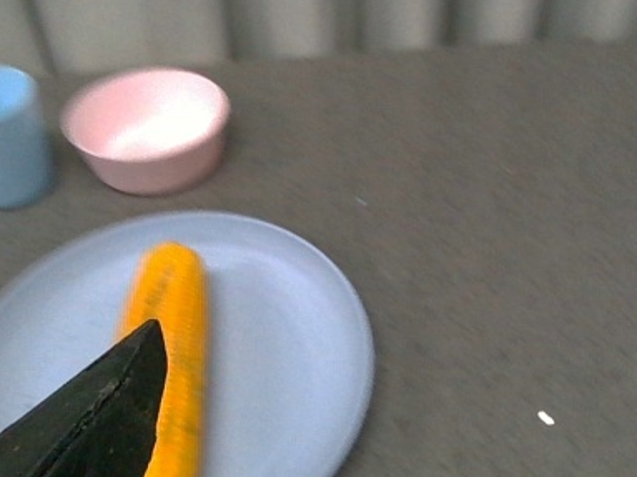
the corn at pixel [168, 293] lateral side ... left
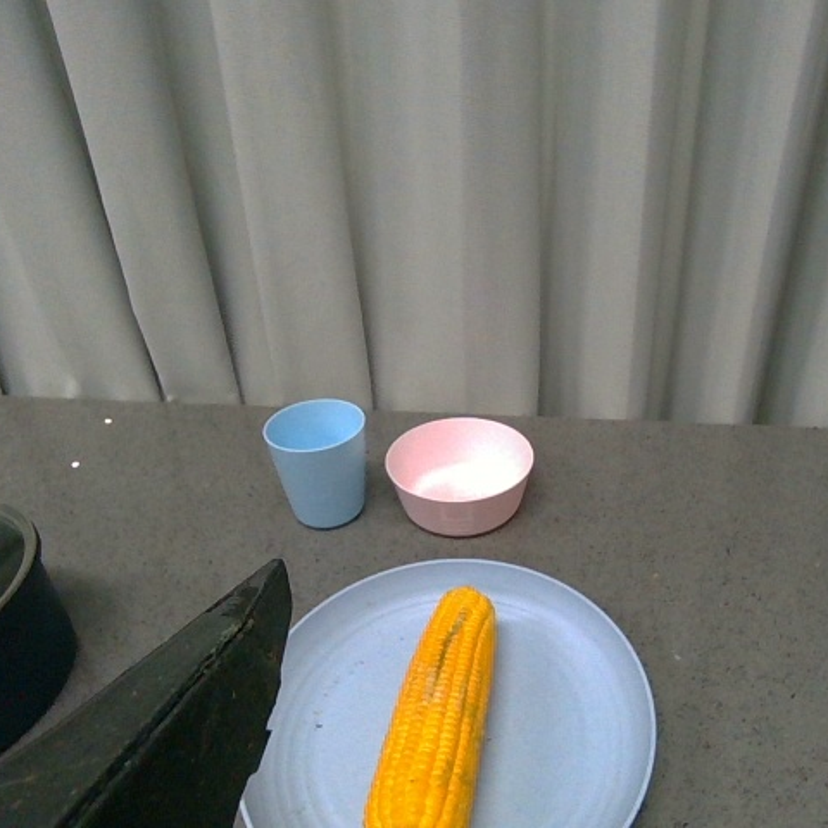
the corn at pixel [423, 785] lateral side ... left
